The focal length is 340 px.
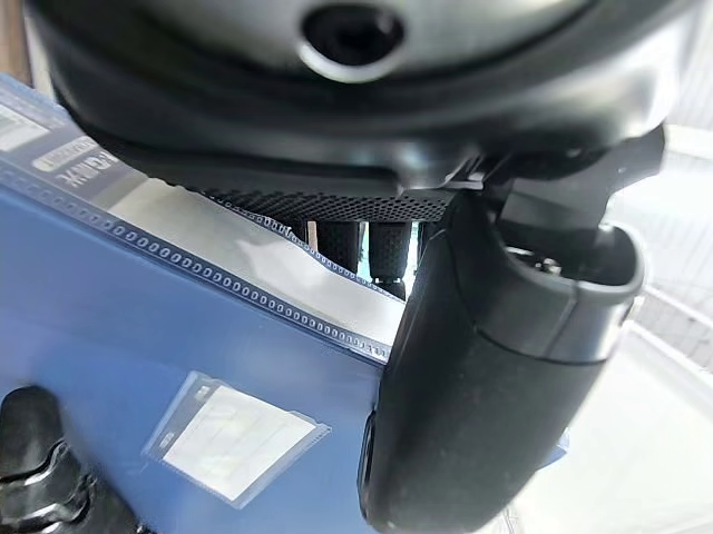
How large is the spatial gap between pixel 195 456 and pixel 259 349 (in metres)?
0.059

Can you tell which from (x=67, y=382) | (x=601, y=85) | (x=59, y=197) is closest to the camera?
(x=601, y=85)

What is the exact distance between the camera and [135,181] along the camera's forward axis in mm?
90

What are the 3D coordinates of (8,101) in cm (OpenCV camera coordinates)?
(-10.3, -5.1, 9.3)

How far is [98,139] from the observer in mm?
54

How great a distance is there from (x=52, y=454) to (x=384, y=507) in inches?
3.99

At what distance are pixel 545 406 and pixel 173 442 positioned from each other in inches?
4.44

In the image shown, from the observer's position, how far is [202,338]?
88 millimetres

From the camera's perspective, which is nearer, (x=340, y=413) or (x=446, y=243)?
(x=446, y=243)

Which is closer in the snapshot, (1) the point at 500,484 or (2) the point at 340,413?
(1) the point at 500,484

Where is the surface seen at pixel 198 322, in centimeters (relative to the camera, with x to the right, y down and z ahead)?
(-4.4, 1.0, 8.5)

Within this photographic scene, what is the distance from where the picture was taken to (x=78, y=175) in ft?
0.278

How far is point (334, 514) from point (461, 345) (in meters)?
0.109

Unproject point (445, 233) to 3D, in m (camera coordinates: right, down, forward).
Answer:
(0.014, -0.009, 0.063)

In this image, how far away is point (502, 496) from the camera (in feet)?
0.263

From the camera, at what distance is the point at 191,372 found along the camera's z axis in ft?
0.311

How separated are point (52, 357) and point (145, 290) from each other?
4.0 cm

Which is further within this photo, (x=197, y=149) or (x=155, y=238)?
(x=155, y=238)

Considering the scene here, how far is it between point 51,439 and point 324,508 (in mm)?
92

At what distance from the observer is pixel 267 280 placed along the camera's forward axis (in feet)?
0.289

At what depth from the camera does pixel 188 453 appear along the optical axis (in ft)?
0.378

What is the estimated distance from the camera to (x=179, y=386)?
98mm

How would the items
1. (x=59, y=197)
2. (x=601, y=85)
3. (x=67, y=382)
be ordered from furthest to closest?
1. (x=67, y=382)
2. (x=59, y=197)
3. (x=601, y=85)
